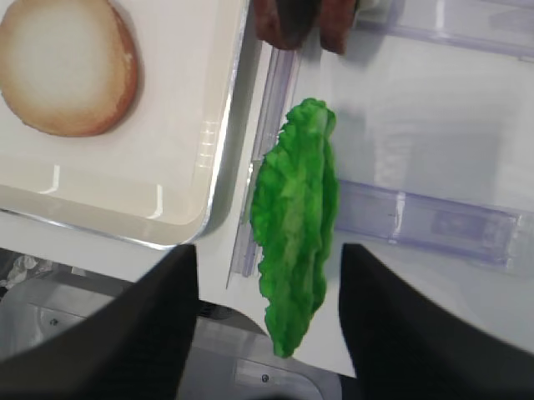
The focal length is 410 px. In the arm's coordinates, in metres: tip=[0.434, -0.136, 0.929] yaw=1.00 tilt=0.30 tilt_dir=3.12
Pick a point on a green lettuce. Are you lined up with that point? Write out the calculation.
Green lettuce: pixel (294, 217)
Spot straight below the gripper: (289, 226)
Gap right in the image ≈ 0.002 m
Gap up in the image ≈ 0.002 m
Image right, in the arm's axes = (cos(yaw), sin(yaw)) = (cos(1.00), sin(1.00)) = (0.540, 0.841)
Image up, in the arm's axes = (-sin(yaw), cos(yaw)) = (-0.841, 0.540)
Move = gap right * image right + gap up * image up = 0.002 * (0.540, 0.841) + 0.002 * (-0.841, 0.540) = (-0.001, 0.003) m
New position = tip + move = (0.434, -0.136) + (-0.001, 0.003) = (0.433, -0.133) m
Distance to move = sqrt((-0.001)^2 + 0.003^2) = 0.003 m
Lined up (within 0.02 m)? 0.003 < 0.02, so yes
